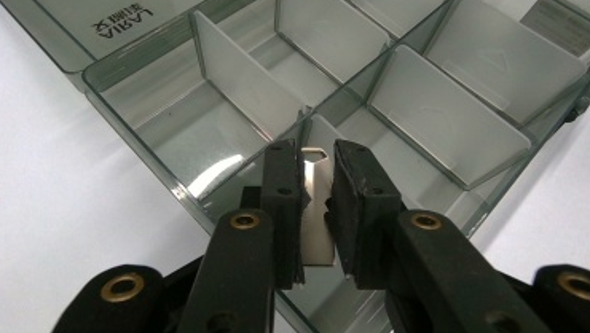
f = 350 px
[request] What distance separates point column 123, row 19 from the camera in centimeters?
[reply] Around 16.2 centimeters.
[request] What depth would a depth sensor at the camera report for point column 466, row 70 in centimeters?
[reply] Around 17.7 centimeters.
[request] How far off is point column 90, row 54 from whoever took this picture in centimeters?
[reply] Around 14.9 centimeters.
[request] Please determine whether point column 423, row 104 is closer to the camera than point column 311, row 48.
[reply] Yes.
